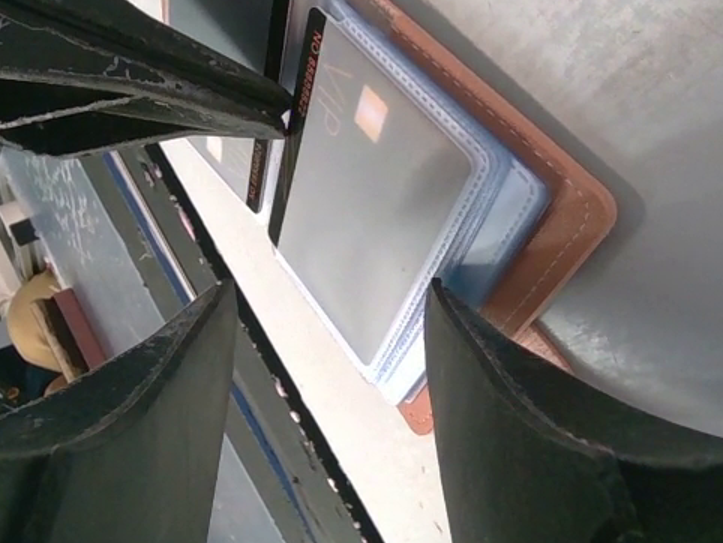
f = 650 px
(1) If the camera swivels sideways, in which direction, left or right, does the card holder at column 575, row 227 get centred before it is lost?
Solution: right
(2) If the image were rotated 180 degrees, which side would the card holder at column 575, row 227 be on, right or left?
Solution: left
